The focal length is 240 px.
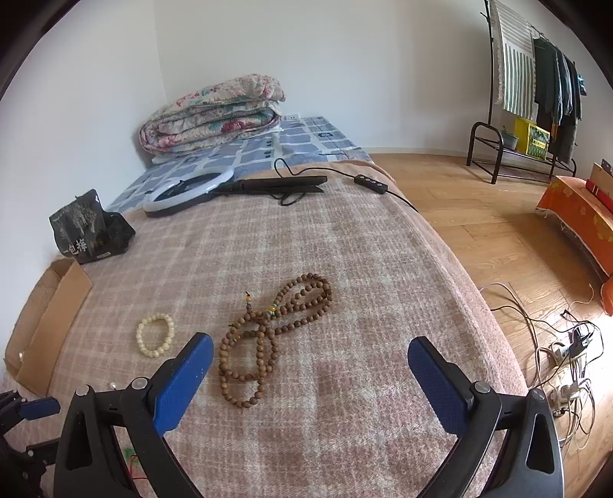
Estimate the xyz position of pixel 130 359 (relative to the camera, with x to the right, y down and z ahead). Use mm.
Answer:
(-203, 107, 196)

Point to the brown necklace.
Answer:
[274, 333]

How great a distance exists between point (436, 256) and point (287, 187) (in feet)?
0.937

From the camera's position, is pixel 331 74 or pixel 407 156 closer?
pixel 331 74

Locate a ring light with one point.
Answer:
(187, 193)

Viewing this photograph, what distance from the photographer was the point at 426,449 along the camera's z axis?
0.394ft

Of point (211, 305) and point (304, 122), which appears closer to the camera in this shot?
point (211, 305)

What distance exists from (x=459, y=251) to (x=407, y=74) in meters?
1.317

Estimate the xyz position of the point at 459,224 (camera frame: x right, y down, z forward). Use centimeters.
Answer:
(63.9, -17.8, 84.3)

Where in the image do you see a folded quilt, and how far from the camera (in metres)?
(214, 112), 0.854 metres

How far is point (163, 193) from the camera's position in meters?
0.534

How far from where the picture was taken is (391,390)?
16.3cm

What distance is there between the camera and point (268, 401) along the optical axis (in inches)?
6.62

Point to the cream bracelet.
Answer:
(156, 334)

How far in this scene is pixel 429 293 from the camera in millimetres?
226

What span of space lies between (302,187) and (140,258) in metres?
0.318

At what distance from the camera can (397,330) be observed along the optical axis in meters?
0.203

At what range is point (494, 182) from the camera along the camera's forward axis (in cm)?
112.3

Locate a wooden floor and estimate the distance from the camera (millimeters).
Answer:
(498, 245), 725 millimeters

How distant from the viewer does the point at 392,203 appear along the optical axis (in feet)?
1.184

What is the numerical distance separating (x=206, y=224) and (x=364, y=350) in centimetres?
32.9
